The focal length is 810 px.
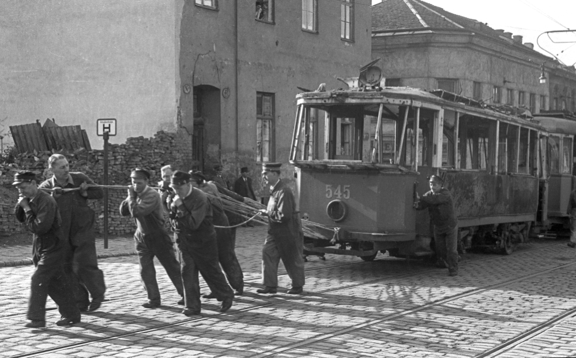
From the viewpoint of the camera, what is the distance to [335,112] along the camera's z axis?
13.9 meters

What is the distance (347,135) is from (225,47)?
9.44 metres

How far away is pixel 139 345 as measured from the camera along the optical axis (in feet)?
25.0

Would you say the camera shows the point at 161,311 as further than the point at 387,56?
No

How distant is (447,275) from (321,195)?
2.49 m

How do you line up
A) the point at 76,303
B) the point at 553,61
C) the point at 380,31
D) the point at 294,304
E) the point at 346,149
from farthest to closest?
the point at 553,61, the point at 380,31, the point at 346,149, the point at 294,304, the point at 76,303

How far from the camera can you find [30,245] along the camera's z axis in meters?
16.1

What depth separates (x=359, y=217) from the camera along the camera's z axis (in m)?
13.0

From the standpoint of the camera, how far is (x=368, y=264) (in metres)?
14.8

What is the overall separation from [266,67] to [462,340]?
16749 mm

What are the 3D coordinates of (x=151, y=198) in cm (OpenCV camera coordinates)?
(-162, 23, 966)

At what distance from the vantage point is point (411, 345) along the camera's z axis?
7977 millimetres

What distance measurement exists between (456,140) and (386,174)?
2.26 meters

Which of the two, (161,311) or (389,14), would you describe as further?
(389,14)

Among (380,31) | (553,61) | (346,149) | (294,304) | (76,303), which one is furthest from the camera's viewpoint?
(553,61)

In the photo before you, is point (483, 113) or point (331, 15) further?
point (331, 15)

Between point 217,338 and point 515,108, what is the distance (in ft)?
41.2

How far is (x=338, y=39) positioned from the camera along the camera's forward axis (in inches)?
1080

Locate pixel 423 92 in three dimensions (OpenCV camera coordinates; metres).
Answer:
(2.33, -1.49, 13.97)

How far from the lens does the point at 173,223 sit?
951cm

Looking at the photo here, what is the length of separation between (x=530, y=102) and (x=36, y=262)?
40.3 m

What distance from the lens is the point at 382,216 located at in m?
12.8

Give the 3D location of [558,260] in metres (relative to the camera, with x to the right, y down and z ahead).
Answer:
(5.47, 1.66, 16.42)
